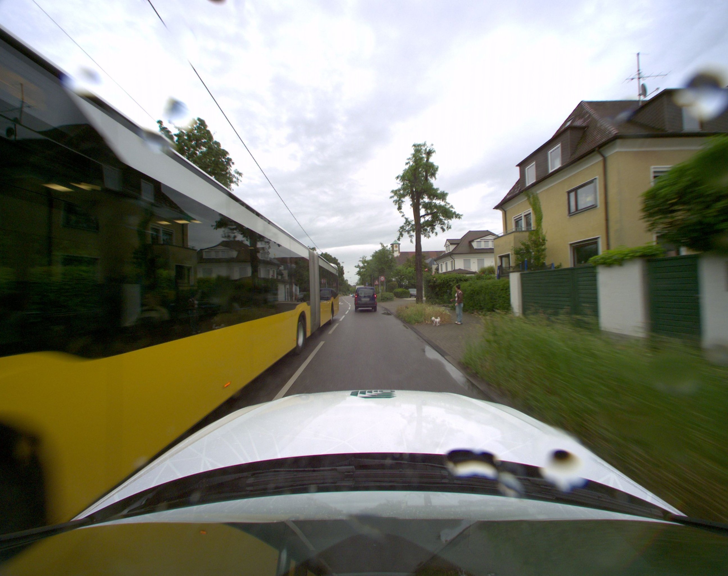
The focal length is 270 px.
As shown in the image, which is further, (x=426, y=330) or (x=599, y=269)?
(x=426, y=330)

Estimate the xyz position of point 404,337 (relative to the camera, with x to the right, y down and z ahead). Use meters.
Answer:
(1.12, 1.60, 8.65)

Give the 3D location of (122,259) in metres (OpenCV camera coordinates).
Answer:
(-4.08, -0.45, 4.50)

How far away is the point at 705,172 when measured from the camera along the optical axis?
3.73 m

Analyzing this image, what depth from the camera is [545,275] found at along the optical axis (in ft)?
28.7

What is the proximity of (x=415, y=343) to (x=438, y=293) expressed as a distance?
1849 cm

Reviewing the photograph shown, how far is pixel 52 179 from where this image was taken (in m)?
2.17

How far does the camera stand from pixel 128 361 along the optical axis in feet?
6.13

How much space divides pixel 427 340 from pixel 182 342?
6.69m

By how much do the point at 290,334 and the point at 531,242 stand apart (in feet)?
60.8

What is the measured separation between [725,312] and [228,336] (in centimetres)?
739

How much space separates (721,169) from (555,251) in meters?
15.1

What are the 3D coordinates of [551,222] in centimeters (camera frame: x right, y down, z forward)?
(1156, -398, 1726)

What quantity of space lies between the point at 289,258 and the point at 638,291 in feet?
24.2

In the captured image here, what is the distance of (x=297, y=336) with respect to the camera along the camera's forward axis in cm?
632

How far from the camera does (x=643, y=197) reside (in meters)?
4.84

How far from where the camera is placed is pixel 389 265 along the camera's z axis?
117 ft

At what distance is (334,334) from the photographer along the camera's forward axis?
962cm

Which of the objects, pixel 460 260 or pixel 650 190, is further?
pixel 460 260

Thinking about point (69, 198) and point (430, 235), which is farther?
point (430, 235)

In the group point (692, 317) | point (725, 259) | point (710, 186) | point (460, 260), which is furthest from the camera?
point (460, 260)

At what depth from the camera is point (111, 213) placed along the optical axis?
361cm

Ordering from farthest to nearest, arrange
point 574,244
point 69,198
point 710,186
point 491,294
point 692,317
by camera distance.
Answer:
point 574,244
point 491,294
point 692,317
point 710,186
point 69,198
